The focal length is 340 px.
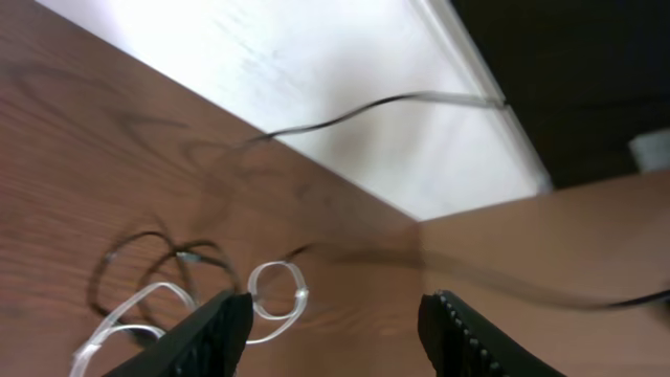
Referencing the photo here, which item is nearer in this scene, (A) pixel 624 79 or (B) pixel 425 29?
(B) pixel 425 29

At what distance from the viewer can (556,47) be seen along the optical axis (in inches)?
22.07

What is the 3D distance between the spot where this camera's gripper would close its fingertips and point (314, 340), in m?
0.584

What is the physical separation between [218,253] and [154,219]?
10.6cm

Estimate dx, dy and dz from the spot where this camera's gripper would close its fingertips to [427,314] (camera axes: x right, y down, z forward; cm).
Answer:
(2.8, 0.3, 0.5)

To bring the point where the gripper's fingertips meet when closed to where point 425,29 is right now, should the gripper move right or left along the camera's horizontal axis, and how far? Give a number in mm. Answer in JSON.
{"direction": "right", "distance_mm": 120}

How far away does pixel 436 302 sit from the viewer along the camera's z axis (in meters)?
0.092

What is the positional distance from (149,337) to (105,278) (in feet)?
0.294

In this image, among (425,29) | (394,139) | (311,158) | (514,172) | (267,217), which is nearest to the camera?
(425,29)

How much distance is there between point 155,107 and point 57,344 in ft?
1.042

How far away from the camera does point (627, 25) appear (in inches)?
20.80

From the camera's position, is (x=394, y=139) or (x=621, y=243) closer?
(x=394, y=139)

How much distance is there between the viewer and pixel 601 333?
76.3cm

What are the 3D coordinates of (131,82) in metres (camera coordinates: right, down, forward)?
(-0.291, -0.151, 0.476)

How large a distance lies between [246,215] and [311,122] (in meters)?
0.208

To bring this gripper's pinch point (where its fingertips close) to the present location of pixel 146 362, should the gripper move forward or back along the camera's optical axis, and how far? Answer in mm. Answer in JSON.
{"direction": "back", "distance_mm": 38}

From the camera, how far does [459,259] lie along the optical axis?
101.5 centimetres

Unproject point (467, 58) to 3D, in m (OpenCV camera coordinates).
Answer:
(0.201, -0.202, 0.522)

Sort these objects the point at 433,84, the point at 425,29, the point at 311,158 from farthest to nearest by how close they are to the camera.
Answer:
the point at 311,158 → the point at 433,84 → the point at 425,29

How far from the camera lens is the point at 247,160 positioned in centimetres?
61.1

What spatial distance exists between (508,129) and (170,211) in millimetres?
640

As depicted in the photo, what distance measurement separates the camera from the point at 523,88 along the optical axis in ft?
2.095

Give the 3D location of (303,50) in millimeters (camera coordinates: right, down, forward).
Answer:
(-49, -198, 485)

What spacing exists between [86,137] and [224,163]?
19.6 cm

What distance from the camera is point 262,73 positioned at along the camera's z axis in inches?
20.59

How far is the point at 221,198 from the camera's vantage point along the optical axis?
545 mm
